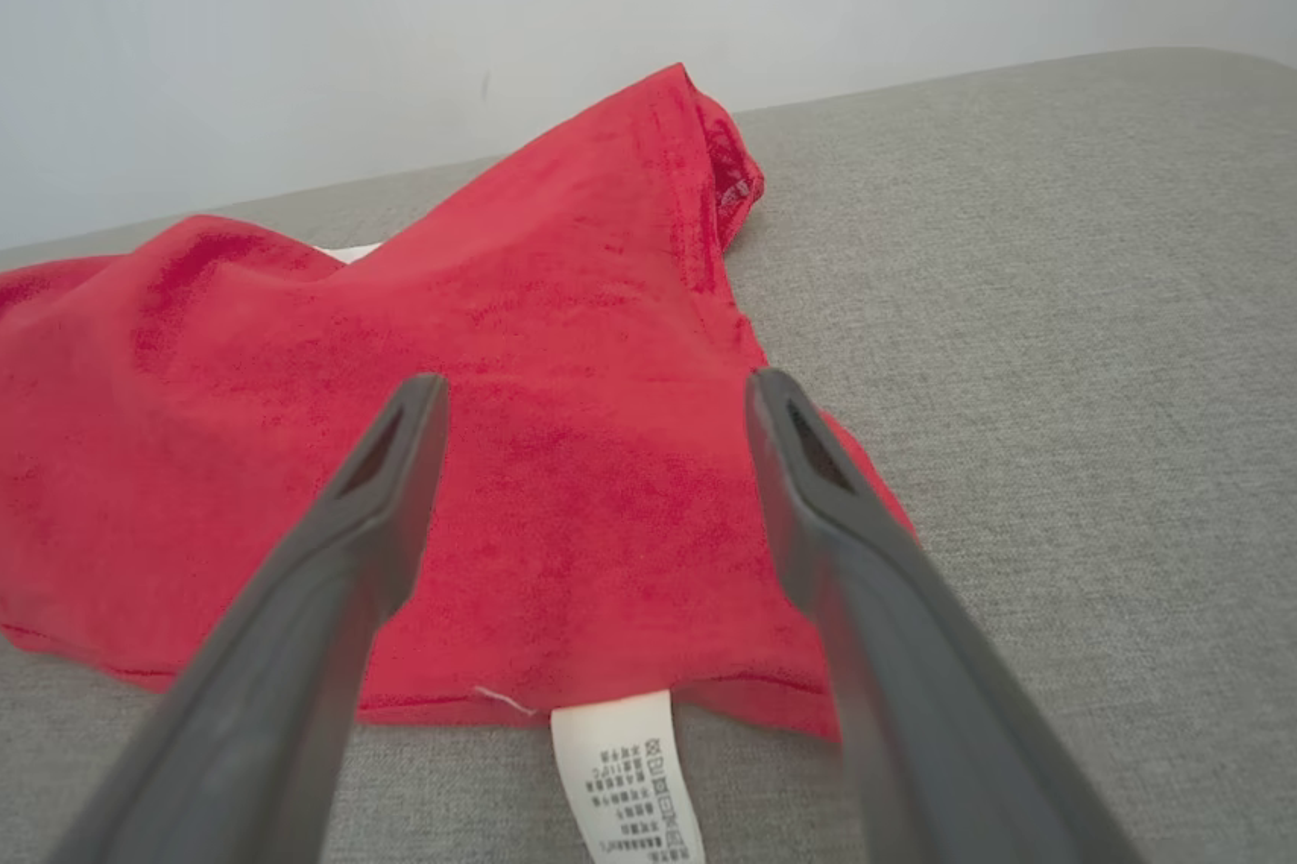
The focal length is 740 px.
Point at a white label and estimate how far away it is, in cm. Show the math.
Location: (617, 763)
Edges: (568, 800), (681, 775)
Size in the image = sqrt((681 - 568)^2 + (800 - 775)^2) = 116 px
Real size ≈ 2.4 cm
Depth = focal length * real size / size in the image = 740 * 2.4 / 116 = 15.3 cm
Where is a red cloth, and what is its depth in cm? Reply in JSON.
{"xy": [91, 413], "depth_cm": 21.7}
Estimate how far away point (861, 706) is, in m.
0.069
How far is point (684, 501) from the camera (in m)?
0.173
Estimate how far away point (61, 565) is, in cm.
19.3
